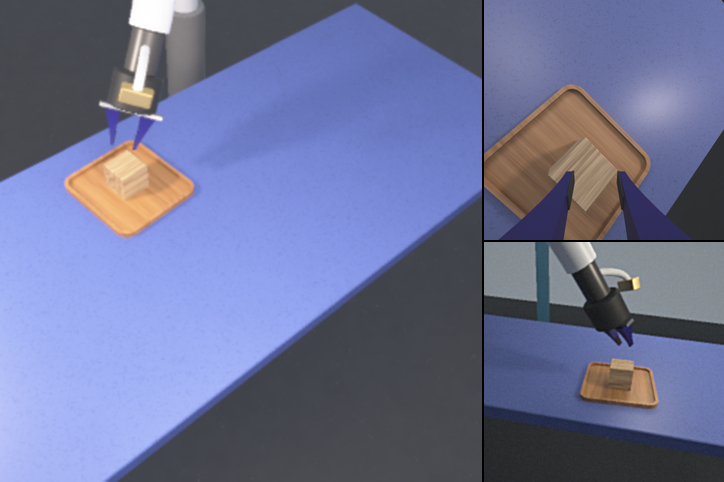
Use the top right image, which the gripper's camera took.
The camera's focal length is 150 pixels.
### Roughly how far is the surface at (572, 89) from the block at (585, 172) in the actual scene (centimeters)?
11.8

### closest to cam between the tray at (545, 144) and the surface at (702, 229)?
tray at (545, 144)

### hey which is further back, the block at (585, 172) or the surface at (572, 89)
surface at (572, 89)

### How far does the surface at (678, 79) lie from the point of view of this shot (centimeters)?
28.7

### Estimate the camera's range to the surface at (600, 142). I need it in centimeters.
21.4

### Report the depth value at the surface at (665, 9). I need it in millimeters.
310

